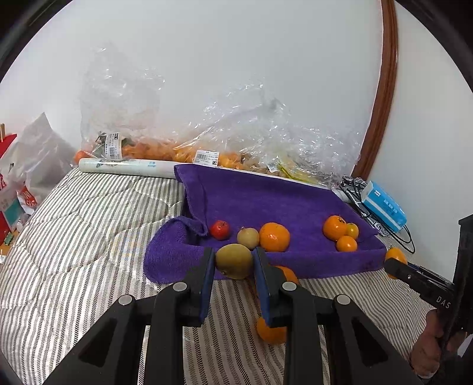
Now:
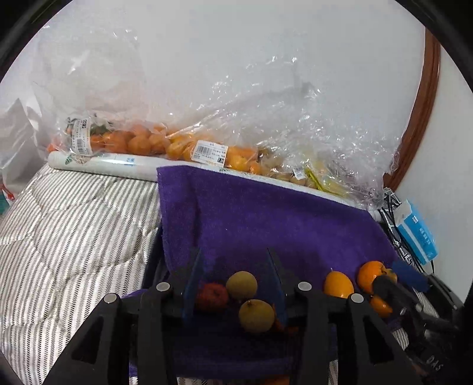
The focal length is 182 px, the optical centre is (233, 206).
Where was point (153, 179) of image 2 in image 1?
[169, 176]
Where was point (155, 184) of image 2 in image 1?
[170, 180]
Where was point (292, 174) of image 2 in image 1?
[267, 168]
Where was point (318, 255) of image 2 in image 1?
[289, 216]
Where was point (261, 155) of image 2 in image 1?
[243, 159]
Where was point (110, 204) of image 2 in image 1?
[140, 191]
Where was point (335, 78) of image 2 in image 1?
[297, 92]
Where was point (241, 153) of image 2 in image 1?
[229, 157]
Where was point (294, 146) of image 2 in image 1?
[268, 148]
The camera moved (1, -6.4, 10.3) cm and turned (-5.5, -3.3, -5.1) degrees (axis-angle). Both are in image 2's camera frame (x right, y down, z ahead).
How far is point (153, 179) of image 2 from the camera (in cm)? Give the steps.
Same point in image 1: (169, 176)
Lens distortion: too large to triangulate
Estimated depth ≈ 22.9 cm
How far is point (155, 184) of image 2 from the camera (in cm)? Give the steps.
Same point in image 1: (170, 180)
Lens distortion: too large to triangulate
Estimated depth ≈ 23.2 cm
